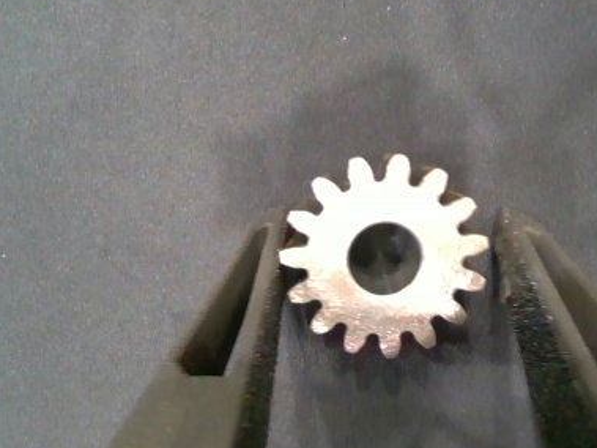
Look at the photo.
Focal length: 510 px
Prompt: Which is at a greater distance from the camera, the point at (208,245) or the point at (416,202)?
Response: the point at (208,245)

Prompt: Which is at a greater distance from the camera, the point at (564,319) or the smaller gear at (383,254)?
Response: the smaller gear at (383,254)

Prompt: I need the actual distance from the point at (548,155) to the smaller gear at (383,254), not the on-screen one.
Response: approximately 4.8 cm

